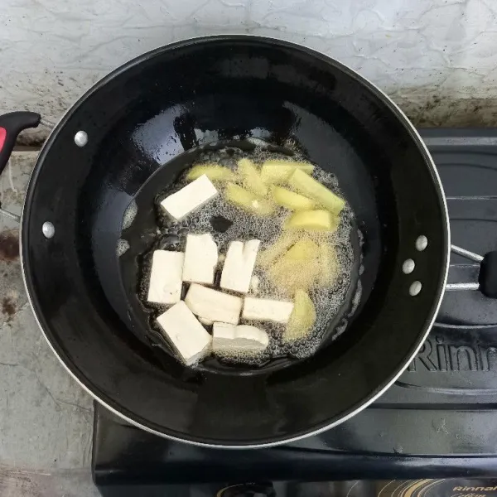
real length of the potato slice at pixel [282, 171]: 4.3 cm
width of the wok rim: 30.9 cm
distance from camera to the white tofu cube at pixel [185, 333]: 58.2 cm
